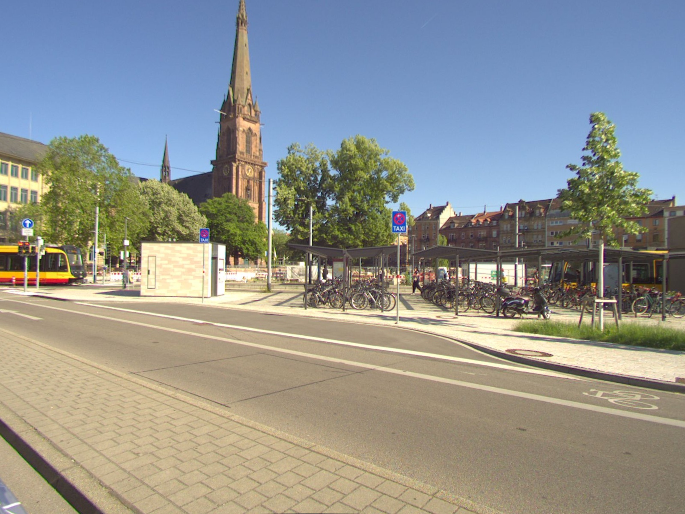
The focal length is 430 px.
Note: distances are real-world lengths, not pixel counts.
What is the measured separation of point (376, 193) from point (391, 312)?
47471 mm

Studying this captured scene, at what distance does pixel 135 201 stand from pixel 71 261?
97.0ft

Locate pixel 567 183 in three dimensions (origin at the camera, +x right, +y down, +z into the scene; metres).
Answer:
(6.62, -2.10, 13.03)

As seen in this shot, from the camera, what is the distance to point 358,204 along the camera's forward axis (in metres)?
59.0

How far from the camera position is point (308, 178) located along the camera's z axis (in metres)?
65.5

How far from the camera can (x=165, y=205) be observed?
7088cm

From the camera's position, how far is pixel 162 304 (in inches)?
727

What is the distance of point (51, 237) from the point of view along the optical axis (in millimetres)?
61036

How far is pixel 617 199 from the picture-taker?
450 inches

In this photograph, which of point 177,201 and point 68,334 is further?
point 177,201

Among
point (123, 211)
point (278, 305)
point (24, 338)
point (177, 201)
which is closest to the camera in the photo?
point (24, 338)

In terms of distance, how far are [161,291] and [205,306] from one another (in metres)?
5.73

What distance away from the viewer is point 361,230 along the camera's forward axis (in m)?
62.2

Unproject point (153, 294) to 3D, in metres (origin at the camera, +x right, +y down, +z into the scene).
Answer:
(-9.93, 1.93, 21.78)

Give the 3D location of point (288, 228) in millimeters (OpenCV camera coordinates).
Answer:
(-8176, -4224, 63531)

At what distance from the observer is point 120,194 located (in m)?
63.1

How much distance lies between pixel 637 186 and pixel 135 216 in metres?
65.4

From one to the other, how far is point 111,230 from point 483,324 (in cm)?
6132

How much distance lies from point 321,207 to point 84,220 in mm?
33638

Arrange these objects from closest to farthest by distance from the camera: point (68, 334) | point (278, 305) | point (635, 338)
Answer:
point (68, 334), point (635, 338), point (278, 305)

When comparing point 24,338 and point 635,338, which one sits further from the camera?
point 635,338

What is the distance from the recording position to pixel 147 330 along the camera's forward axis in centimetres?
1037

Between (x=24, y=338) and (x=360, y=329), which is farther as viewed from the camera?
(x=360, y=329)
